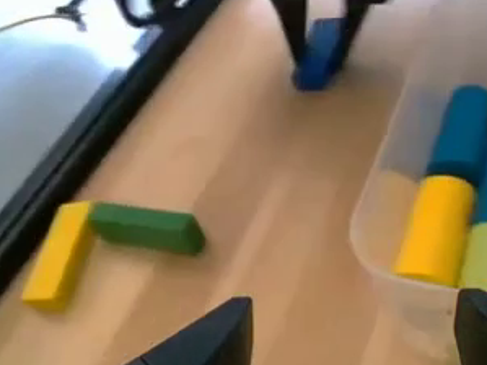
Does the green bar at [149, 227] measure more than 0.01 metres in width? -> yes
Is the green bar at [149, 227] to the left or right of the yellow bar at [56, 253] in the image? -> right
